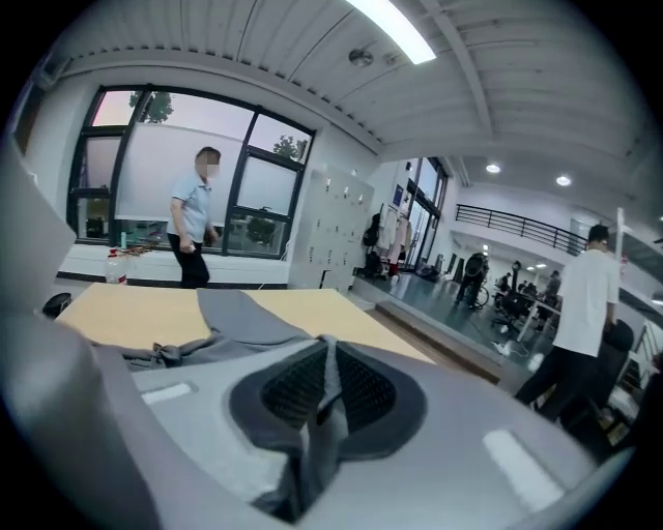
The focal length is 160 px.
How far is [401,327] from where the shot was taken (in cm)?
183.7

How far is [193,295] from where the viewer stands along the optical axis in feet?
1.303

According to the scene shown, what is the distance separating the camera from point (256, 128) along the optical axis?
1638mm

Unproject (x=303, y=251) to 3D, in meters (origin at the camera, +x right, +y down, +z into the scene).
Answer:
(-0.394, -0.201, 2.037)

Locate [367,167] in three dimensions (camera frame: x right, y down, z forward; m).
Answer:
(0.637, -1.834, 2.571)

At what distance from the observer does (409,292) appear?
2.855m

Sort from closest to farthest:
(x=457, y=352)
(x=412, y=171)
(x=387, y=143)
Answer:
(x=457, y=352) → (x=387, y=143) → (x=412, y=171)

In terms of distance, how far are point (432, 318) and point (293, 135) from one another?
3.407 m

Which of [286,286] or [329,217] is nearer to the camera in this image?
[329,217]

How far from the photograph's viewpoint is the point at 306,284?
2.082 m

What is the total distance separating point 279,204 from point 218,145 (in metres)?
1.215

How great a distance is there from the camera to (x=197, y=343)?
0.233 meters

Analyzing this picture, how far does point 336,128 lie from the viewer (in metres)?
2.005

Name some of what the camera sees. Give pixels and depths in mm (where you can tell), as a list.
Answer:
- robe (243, 316): 384 mm
- person (192, 233)

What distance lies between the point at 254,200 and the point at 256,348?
227.0cm

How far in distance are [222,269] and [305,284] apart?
1162 millimetres

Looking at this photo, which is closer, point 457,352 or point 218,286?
point 457,352

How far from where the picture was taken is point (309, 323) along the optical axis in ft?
1.510
